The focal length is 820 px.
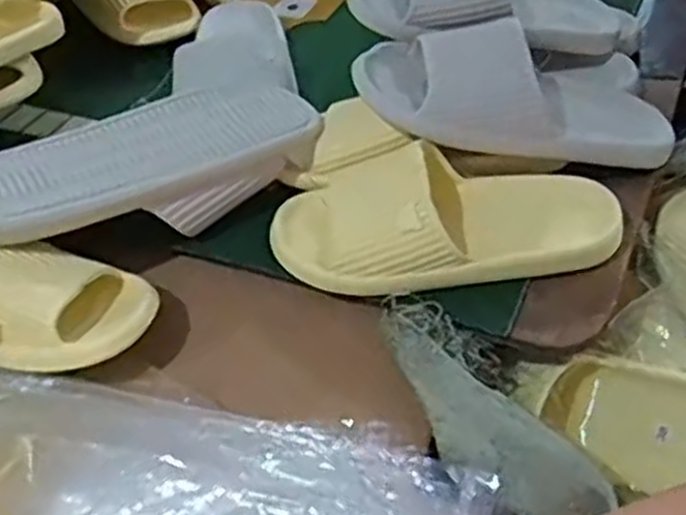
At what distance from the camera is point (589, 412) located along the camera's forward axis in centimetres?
60.3

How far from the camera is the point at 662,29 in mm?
886

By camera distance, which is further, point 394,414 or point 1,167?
point 1,167

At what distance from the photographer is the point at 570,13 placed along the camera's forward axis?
748 mm

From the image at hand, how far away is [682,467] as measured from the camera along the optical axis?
1.790ft

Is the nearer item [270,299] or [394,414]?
[394,414]

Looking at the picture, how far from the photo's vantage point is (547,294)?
59.7cm

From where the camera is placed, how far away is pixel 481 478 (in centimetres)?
51.4

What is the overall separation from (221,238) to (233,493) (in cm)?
24.2

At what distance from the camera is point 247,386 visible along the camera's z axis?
596mm

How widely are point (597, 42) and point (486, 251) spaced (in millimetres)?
279

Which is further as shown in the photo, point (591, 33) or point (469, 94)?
point (591, 33)

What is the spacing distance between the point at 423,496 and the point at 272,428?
0.360 feet

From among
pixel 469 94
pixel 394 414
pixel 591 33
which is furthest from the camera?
pixel 591 33

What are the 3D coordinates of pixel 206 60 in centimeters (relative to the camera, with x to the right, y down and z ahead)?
(-12.7, -18.8, 78.3)

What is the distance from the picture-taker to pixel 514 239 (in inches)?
24.35

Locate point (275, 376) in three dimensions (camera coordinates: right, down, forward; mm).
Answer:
(-44, 82, 599)

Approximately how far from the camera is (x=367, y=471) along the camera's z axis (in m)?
0.523

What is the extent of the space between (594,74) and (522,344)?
0.293 m

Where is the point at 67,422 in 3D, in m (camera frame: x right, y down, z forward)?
(-0.175, 0.105, 0.577)

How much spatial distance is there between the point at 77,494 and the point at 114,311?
0.131 meters

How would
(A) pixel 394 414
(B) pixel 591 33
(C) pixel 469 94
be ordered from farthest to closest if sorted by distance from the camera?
(B) pixel 591 33 > (C) pixel 469 94 > (A) pixel 394 414

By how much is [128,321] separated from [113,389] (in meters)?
0.047
